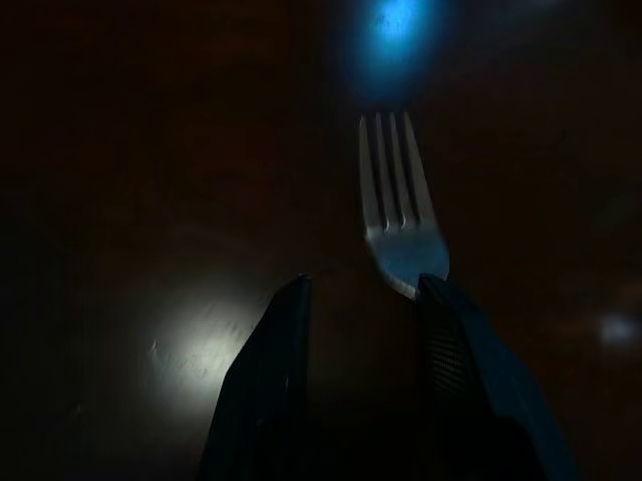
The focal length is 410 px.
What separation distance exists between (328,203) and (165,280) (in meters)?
0.053

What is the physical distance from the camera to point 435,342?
0.290 feet

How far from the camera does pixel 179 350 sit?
0.107 m

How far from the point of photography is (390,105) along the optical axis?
14.5cm

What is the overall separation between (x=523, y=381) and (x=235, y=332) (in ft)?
0.233

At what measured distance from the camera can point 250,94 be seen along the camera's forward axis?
0.145m

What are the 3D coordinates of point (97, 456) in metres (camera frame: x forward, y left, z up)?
(0.095, 0.053, -0.051)

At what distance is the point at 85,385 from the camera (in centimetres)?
10.0

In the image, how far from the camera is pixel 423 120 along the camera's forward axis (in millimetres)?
144

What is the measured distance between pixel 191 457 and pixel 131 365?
28 millimetres

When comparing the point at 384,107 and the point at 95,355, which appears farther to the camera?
the point at 384,107

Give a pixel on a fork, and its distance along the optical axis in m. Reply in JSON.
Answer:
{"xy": [399, 200], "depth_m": 0.124}

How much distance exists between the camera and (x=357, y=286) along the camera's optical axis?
4.53 inches

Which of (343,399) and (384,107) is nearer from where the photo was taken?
(343,399)

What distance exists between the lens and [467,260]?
12.5 centimetres

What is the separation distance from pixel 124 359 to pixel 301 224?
60 mm

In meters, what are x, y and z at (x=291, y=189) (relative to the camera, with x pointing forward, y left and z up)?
(0.128, 0.010, 0.015)
